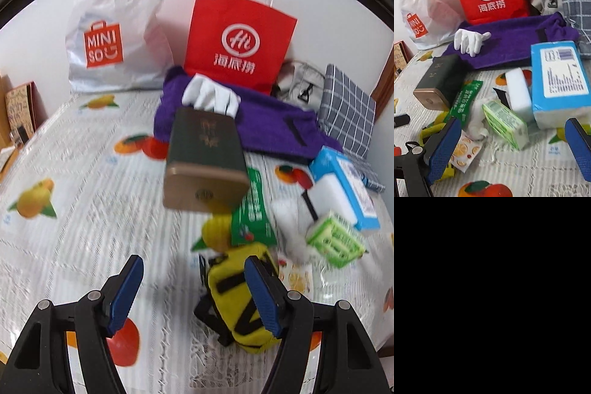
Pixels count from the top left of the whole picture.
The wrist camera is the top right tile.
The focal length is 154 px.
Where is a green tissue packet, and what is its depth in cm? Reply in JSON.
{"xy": [507, 123], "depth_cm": 18.9}
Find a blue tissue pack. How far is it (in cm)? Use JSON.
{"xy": [562, 80], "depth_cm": 22.1}
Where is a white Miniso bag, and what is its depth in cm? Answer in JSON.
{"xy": [420, 15], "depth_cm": 43.0}
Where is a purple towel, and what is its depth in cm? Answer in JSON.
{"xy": [510, 42], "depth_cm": 44.2}
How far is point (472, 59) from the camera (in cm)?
35.9
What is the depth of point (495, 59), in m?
0.340
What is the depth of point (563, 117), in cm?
20.3
